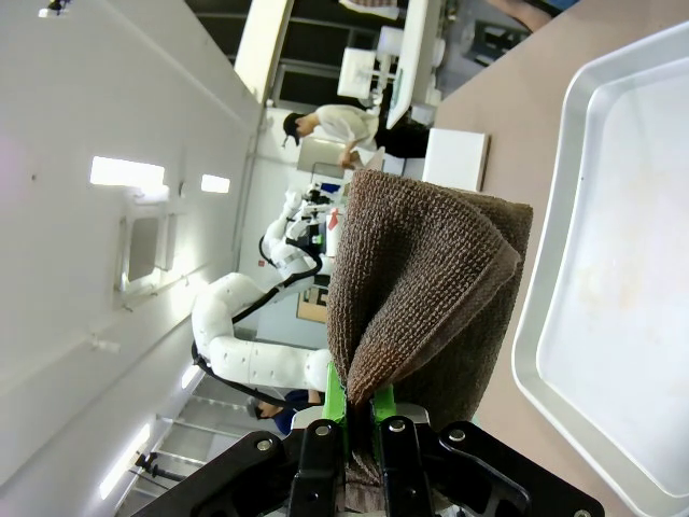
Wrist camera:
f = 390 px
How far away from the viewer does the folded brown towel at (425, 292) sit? 11.1 cm
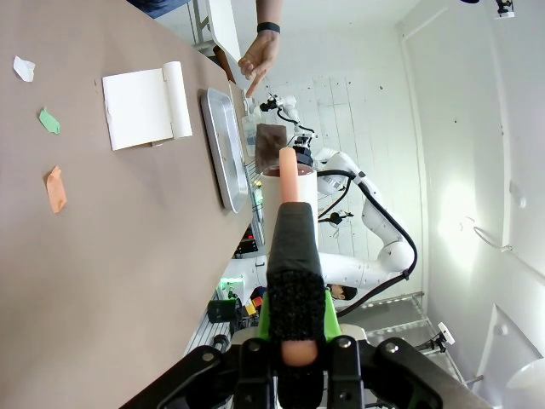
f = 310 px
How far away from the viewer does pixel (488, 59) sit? 173.0 cm
